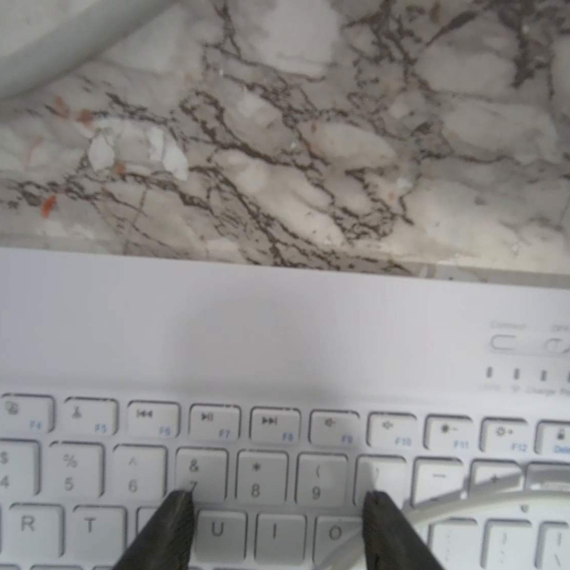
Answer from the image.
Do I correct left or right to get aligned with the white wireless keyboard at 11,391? left
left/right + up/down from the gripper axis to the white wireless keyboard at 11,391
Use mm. left by 71 mm / up by 28 mm
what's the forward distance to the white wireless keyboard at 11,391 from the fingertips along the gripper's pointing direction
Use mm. 11 mm
